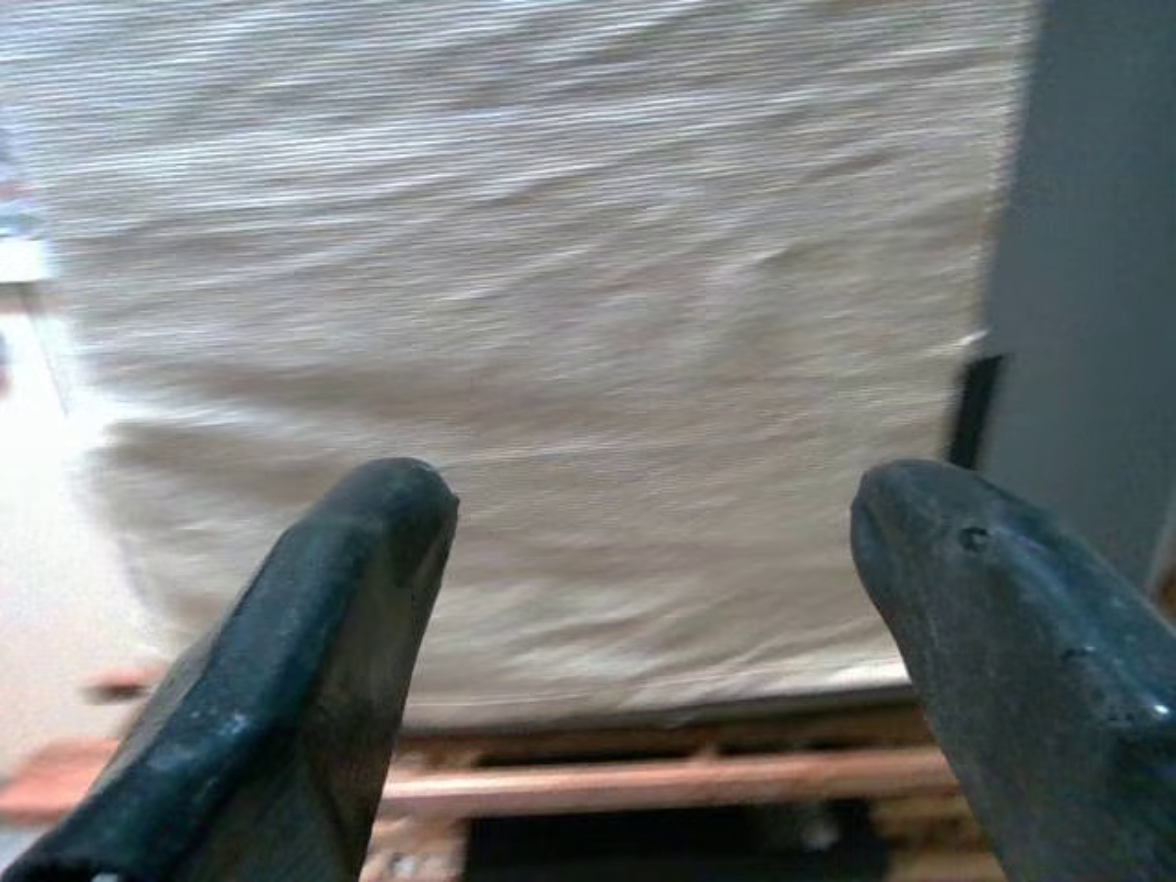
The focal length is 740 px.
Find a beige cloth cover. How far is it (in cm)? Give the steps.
Position in the image: (550, 276)
Edges: (83, 361), (963, 361)
Apparent span = 963 - 83 = 880 px
Physical span ≈ 33.5 cm
Distance = focal length × physical span / apparent span = 740 × 33.5 / 880 = 28.2 cm
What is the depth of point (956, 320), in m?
0.27
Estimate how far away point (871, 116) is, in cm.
24.0
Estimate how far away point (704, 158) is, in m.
0.24
